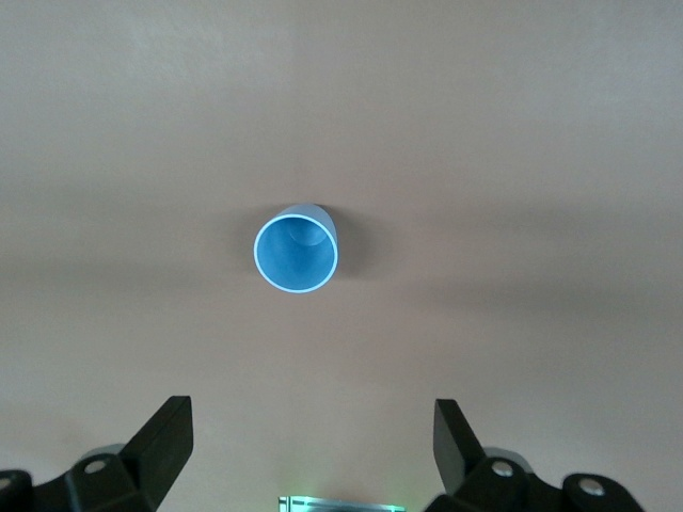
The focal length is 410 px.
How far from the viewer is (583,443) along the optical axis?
556mm

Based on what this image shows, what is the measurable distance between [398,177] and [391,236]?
0.068 m

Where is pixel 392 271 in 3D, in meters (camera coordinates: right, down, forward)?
(0.057, 0.016, 0.494)

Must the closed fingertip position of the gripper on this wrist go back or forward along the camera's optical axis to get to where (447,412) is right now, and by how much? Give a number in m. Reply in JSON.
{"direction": "back", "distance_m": 0.030}

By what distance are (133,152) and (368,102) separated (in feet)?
0.889

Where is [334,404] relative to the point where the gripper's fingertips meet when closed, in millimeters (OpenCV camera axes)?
(-2, 142, 400)

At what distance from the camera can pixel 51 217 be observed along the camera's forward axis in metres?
0.500

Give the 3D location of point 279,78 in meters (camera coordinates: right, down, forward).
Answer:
(-0.068, -0.188, 0.431)

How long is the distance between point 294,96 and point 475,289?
0.302 m

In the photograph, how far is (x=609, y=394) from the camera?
52.8 centimetres

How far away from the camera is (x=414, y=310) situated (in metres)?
0.509

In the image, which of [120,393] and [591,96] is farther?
[120,393]

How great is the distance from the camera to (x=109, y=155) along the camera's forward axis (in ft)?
1.543

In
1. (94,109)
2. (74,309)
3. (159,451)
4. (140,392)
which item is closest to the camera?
(159,451)

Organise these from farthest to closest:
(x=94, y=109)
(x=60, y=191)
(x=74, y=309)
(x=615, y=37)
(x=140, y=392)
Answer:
(x=140, y=392) > (x=74, y=309) > (x=60, y=191) > (x=94, y=109) > (x=615, y=37)

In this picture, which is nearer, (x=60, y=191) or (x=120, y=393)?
(x=60, y=191)

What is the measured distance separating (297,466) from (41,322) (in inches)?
16.09

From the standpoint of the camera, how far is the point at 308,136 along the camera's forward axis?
1.472 feet

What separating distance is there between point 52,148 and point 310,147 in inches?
11.80

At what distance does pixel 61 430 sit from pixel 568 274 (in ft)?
2.424

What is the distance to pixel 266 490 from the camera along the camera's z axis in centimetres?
62.5

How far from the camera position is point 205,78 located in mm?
436

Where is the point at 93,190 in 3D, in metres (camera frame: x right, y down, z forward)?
(-0.297, -0.080, 0.486)

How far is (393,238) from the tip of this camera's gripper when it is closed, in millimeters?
334

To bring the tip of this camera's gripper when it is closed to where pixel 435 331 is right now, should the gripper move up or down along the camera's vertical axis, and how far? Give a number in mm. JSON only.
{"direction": "down", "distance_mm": 32}

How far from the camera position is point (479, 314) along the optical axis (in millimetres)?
504

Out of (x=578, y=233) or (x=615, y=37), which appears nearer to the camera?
(x=615, y=37)
